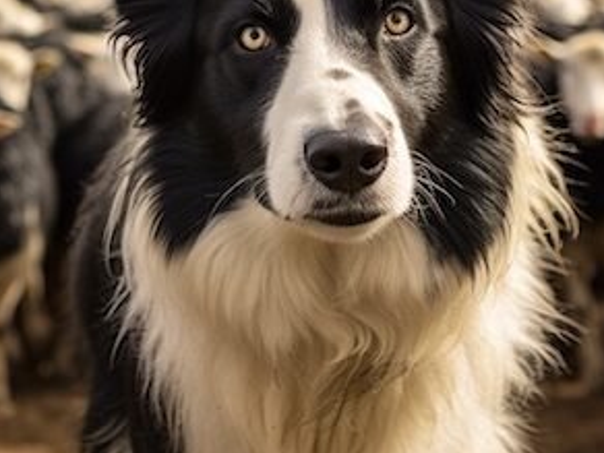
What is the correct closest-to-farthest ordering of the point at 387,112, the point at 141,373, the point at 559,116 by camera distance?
the point at 387,112
the point at 141,373
the point at 559,116

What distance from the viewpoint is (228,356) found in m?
3.49

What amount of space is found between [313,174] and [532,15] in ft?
2.96

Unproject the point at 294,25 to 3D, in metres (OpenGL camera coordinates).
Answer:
(-0.01, 0.40, -3.23)

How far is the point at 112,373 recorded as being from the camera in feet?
13.2

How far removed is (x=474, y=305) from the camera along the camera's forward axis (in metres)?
3.49

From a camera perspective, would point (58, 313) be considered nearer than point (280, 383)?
No

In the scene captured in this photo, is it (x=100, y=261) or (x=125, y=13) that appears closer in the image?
(x=125, y=13)

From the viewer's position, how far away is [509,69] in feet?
11.5

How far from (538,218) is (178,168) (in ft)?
3.47

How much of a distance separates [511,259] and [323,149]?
2.53 ft

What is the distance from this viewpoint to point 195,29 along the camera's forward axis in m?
3.42

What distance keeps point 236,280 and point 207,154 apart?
10.8 inches

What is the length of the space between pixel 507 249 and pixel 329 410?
1.73ft

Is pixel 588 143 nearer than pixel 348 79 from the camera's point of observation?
No

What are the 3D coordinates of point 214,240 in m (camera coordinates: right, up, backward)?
(-0.18, -0.03, -3.35)

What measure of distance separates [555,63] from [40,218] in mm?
3077

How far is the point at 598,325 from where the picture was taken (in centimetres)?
897

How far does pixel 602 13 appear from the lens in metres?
12.0

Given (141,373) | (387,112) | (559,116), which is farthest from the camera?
(559,116)

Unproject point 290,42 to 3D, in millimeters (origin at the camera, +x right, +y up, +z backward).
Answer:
(-23, 370, -3226)

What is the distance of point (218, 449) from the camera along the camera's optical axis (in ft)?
11.7

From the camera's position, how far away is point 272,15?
3.24 m
